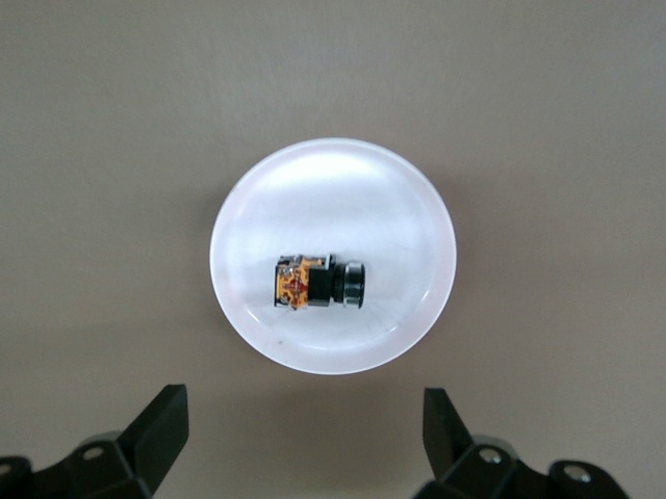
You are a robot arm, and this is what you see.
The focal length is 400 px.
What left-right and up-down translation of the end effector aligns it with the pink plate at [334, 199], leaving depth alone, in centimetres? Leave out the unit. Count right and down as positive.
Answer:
(1.2, -8.2)
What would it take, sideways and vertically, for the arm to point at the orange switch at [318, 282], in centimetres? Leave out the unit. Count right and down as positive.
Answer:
(0.0, -2.2)
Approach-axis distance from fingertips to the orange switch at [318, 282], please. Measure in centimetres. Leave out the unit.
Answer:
13.4
